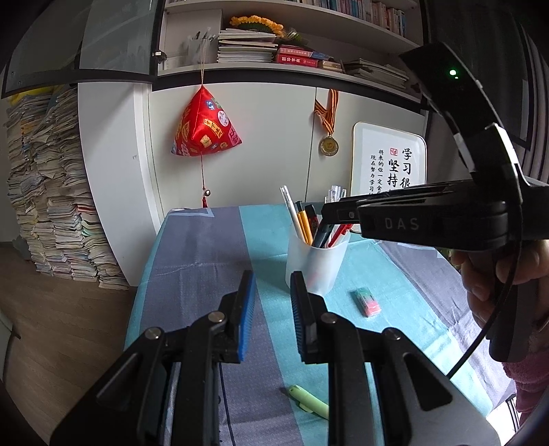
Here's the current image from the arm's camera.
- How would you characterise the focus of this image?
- Generally sharp and clear.
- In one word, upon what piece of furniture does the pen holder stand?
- Desk
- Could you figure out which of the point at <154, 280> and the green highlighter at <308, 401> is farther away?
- the point at <154, 280>
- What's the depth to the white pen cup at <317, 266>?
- about 24.0 centimeters
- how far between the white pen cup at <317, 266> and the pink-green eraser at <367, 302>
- about 10.1 centimeters
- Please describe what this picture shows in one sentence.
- A black gripper device labelled "DAS" is held by a hand over a cloth-covered desk with a white cup of pens, beneath shelves of books and beside a tall stack of papers.
